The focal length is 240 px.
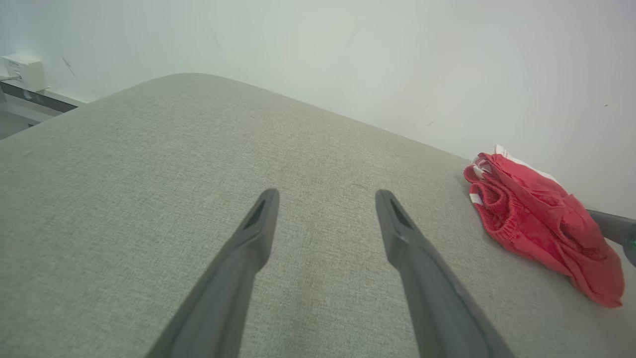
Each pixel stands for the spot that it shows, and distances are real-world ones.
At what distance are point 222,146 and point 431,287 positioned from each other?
263 millimetres

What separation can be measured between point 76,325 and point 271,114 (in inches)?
12.40

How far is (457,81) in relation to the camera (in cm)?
58.0

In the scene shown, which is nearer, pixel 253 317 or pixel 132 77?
pixel 253 317

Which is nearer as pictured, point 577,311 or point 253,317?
point 253,317

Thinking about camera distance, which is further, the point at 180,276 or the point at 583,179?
the point at 583,179

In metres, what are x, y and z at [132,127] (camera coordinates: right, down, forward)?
(-0.212, -0.069, 0.265)

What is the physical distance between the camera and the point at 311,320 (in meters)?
0.170

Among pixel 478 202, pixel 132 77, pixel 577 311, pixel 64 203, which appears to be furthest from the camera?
pixel 132 77

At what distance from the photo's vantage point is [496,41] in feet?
1.715

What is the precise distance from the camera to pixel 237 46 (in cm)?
59.0

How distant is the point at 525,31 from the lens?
1.654 ft

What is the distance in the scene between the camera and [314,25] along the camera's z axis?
55.1 centimetres

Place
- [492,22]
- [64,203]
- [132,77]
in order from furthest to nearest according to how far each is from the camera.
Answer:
[132,77] > [492,22] > [64,203]

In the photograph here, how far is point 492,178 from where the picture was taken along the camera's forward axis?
30.3cm

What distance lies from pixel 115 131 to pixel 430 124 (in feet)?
2.174

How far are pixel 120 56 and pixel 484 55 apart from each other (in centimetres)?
92.9

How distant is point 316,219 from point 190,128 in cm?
19.3

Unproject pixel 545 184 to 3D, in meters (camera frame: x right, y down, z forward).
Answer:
(0.299, -0.005, 0.310)

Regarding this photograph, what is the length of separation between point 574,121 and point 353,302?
0.796m

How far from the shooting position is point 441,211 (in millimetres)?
288

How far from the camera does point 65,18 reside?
0.579 m

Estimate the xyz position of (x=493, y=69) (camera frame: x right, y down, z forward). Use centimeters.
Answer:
(40.9, -28.0, 55.6)
